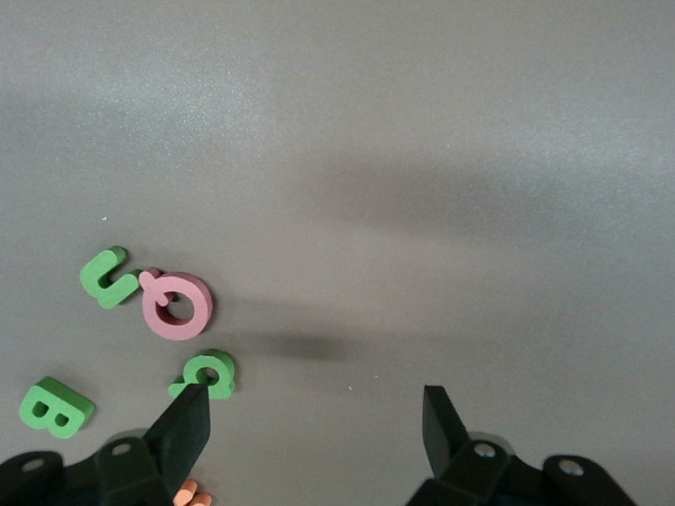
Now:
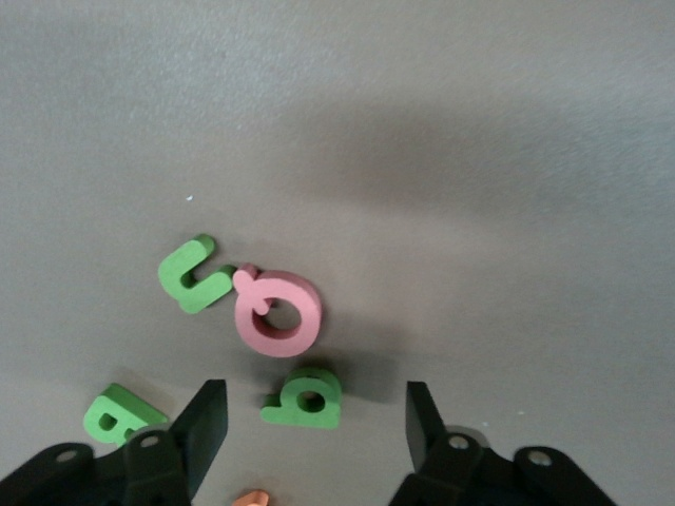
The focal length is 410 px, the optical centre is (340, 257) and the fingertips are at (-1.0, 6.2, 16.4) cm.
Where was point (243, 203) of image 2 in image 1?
[145, 221]
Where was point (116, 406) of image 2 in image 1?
[47, 394]
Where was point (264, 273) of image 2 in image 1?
[164, 274]
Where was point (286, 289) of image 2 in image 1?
[180, 284]
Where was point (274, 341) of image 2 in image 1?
[174, 327]
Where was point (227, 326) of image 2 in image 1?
[137, 317]
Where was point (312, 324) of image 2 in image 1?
[203, 311]
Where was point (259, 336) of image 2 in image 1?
[162, 324]
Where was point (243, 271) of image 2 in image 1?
[147, 272]
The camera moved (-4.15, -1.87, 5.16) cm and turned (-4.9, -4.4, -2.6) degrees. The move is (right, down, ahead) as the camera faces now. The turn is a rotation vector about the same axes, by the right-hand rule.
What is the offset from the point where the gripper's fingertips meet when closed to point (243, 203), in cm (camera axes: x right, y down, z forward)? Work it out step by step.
Match in image 1: (145, 221)
Lens distortion: small
Corrected for the turn = (145, 221) rotated by (4.9, 4.4, 2.6) degrees = (183, 179)
Parallax in x = 183 − 243 = -60 px
Pixels from centre = 183 − 340 = -157 px
Depth = (focal length × move right − pixels from centre × move ahead) / parallax = (410 × (-4.15) − (-157) × 5.16) / (-60) = (-1701.5 − (-810.12)) / (-60) = -891.38 / (-60) = 14.9 cm
Right of the camera = (x − centre x) × depth / focal length = (243 − 340) × 14.9 / 410 = -3.5 cm
Down from the camera = (y − centre y) × depth / focal length = (203 − 257) × 14.9 / 410 = -2.0 cm
From the fingertips = (right, down, depth) − fingertips = (-3.5, -2.0, 14.9) − (-1.0, 6.2, 16.4) = (-2.5, -8.2, -1.5) cm
Between the fingers? no
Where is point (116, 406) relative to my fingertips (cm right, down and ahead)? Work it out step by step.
Match in image 1: (47, 394)
Lens distortion: small
Corrected for the turn = (47, 394) rotated by (4.9, 4.4, 2.6) degrees = (93, 339)
Parallax in y = 339 − 406 = -67 px
Pixels from centre = 339 − 257 = 82 px
Depth = (focal length × move down − pixels from centre × move ahead) / parallax = (410 × (-1.87) − 82 × 5.16) / (-67) = (-766.7 − 423.12) / (-67) = -1189.82 / (-67) = 17.8 cm
Right of the camera = (x − centre x) × depth / focal length = (116 − 340) × 17.8 / 410 = -9.7 cm
Down from the camera = (y − centre y) × depth / focal length = (406 − 257) × 17.8 / 410 = 6.5 cm
From the fingertips = (right, down, depth) − fingertips = (-9.7, 6.5, 17.8) − (-1.0, 6.2, 16.4) = (-8.7, 0.3, 1.4) cm
Between the fingers? no
